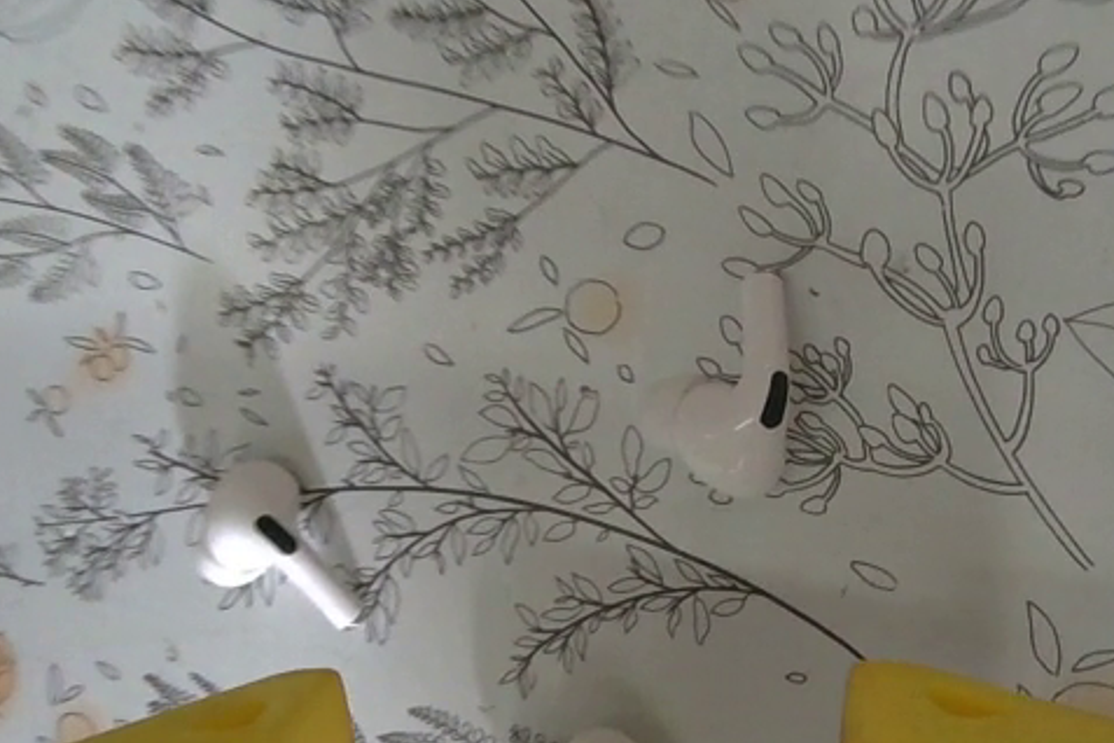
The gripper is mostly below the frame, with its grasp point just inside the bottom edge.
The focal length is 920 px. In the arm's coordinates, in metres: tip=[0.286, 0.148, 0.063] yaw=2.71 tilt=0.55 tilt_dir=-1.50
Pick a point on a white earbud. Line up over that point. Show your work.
White earbud: at (727, 428)
Going straight down, the gripper lands at: (685, 602)
Error right in the picture ≈ 0.009 m
Error up in the picture ≈ 0.028 m
Picture right, in the arm's axes = (cos(yaw), sin(yaw)) = (cos(2.71), sin(2.71)) = (-0.908, 0.418)
Picture up, in the arm's axes = (-sin(yaw), cos(yaw)) = (-0.418, -0.908)
Move = error right · picture right + error up · picture up = 0.009 · (-0.908, 0.418) + 0.028 · (-0.418, -0.908) = (-0.020, -0.022) m
New position = tip + move = (0.286, 0.148) + (-0.020, -0.022) = (0.266, 0.126) m
Distance to move = √((-0.020)² + (-0.022)²) = 0.030 m
Lined up before the move (within 0.02 m)? 0.030 ≥ 0.02, so no
